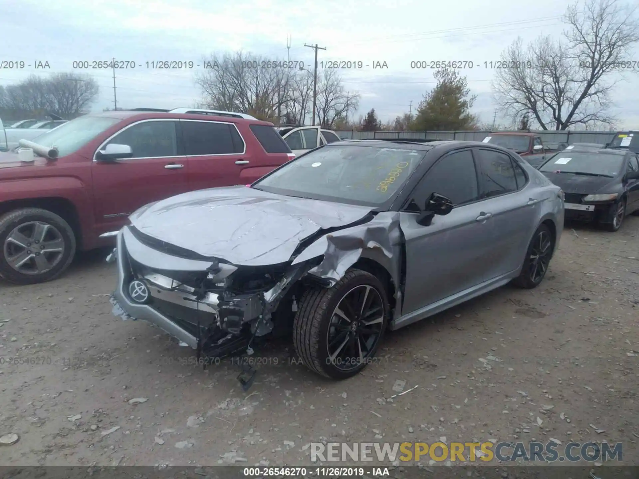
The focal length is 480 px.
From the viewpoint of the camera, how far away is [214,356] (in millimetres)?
2932

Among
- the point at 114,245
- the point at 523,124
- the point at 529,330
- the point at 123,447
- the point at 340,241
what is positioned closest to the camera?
the point at 123,447

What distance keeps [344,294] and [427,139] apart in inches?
90.1

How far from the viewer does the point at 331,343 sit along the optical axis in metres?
3.22

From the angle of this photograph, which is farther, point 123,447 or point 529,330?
point 529,330

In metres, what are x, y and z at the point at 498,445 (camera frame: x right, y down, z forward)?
(1.05, 1.21, 2.82)

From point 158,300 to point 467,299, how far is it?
2.67 meters

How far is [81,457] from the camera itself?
256 centimetres

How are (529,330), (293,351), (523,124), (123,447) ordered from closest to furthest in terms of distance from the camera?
(123,447)
(293,351)
(529,330)
(523,124)

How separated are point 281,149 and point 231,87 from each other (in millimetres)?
36798

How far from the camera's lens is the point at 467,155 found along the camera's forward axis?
14.5 feet

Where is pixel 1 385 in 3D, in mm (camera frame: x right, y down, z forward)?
(-2113, 968, 3184)

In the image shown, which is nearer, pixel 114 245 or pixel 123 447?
pixel 123 447

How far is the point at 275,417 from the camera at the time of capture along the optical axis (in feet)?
9.69

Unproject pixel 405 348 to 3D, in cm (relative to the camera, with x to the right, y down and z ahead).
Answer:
(71, 90, 395)

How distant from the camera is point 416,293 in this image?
12.3 feet

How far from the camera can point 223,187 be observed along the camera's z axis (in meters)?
4.52

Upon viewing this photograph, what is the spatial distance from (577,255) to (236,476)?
6587mm

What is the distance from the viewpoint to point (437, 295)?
157 inches

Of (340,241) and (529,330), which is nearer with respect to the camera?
(340,241)

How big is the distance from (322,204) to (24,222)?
10.3 ft

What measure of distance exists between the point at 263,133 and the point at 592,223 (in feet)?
24.1

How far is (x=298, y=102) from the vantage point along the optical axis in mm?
47594
